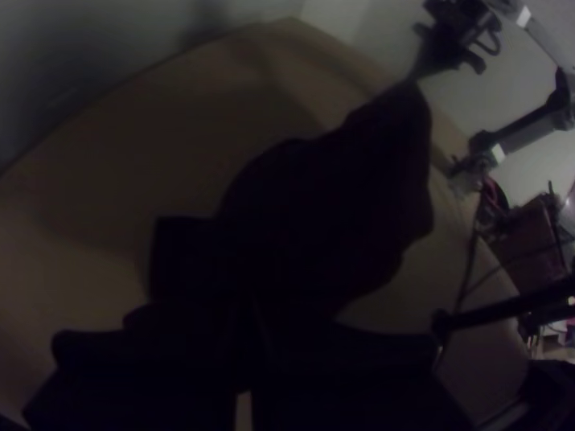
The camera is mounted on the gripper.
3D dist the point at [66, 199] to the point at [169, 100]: 26.0 cm
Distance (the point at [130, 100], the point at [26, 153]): 22.7 cm
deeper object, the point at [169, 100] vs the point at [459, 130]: The point at [459, 130]
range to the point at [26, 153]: 32.2 cm
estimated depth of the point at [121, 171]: 36.3 cm
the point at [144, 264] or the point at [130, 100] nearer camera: The point at [144, 264]
